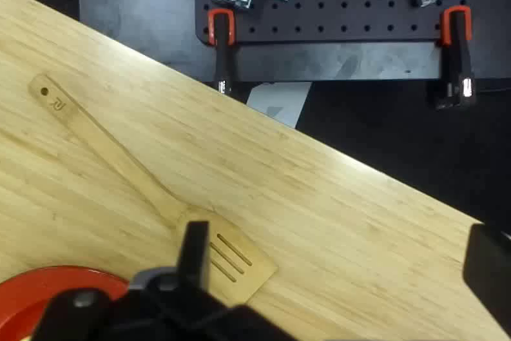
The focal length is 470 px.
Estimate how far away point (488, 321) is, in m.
0.465
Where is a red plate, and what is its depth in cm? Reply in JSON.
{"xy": [2, 318], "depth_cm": 47.7}
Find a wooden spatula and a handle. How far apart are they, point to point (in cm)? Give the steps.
Wooden spatula: pixel (243, 267), depth ~ 46.9 cm
Handle: pixel (54, 99), depth ~ 46.7 cm
Difference across the image ~ 24.9 cm
Depth difference = 46.9 - 46.7 = 0.2 cm
Total distance = sqrt(difference across the image**2 + depth difference**2) = sqrt(24.9**2 + 0.2**2) = 24.9 cm
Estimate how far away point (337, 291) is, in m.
0.473
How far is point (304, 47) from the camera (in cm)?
54.2
